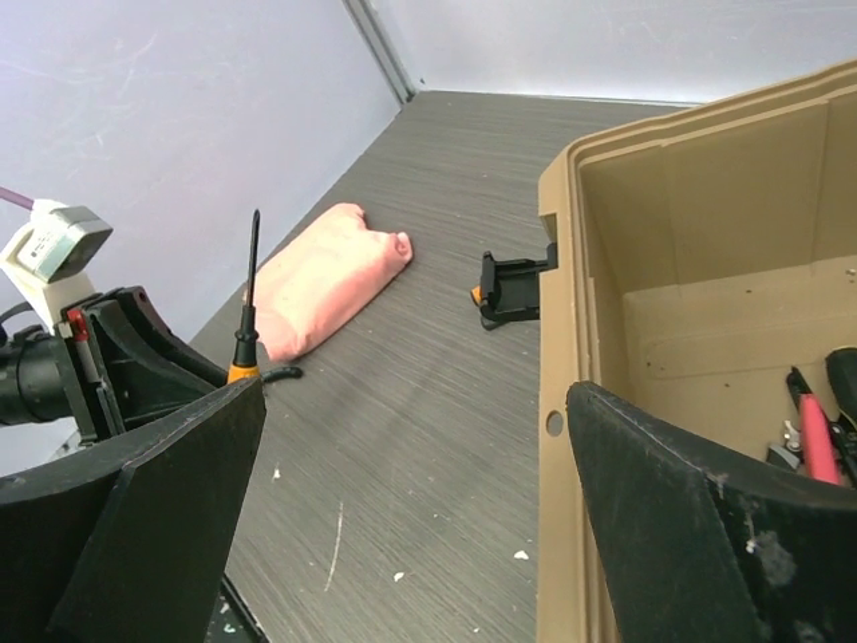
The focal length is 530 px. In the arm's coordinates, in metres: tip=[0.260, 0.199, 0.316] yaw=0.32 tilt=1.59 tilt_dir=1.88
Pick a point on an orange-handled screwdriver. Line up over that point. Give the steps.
Orange-handled screwdriver: pixel (245, 365)
Going straight down, the gripper lands at: (534, 535)
Error right in the image ≈ -0.172 m
Error up in the image ≈ 0.130 m
Image right, in the arm's axes = (cos(yaw), sin(yaw)) = (cos(0.32), sin(0.32)) = (0.949, 0.315)
Image up, in the arm's axes = (-sin(yaw), cos(yaw)) = (-0.315, 0.949)
Move = error right × image right + error up × image up = -0.172 × (0.949, 0.315) + 0.130 × (-0.315, 0.949) = (-0.204, 0.069) m
New position = tip + move = (0.260, 0.199) + (-0.204, 0.069) = (0.056, 0.268) m
Distance to move = √((-0.204)² + 0.069²) = 0.215 m
Lined up already (within 0.02 m)? 0.215 ≥ 0.02, so no
